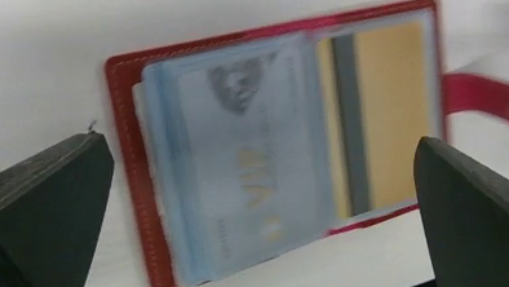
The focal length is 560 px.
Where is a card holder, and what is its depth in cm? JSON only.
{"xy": [275, 116], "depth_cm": 23.6}
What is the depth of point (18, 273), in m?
0.099
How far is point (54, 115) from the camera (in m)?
0.207
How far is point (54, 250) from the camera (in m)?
0.114
